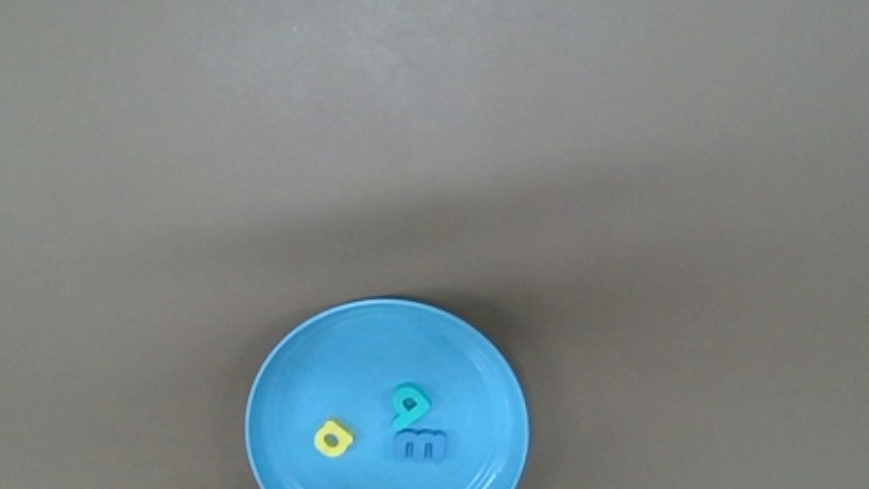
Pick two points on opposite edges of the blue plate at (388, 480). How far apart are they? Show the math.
Actual size ≈ 19.6 cm
Edges: (247, 430), (528, 430)
Apparent size = 528 − 247 = 281 px
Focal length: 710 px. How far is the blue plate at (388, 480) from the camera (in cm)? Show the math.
Distance from the camera = focal length × actual size / apparent size = 710 × 19.6 / 281 = 49.5 cm
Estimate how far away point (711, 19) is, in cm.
46.3
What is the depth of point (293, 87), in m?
0.475
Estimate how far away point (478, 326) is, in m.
0.504
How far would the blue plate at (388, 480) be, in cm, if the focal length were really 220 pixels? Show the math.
Distance from the camera = focal length × actual size / apparent size = 220 × 19.6 / 281 = 15.3 cm
